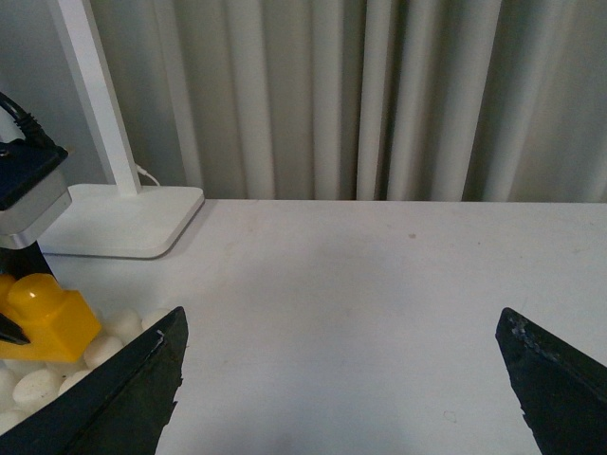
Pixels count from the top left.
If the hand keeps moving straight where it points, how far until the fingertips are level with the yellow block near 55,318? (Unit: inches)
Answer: approx. 3.7 in
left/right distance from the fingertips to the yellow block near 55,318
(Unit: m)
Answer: left by 0.158 m
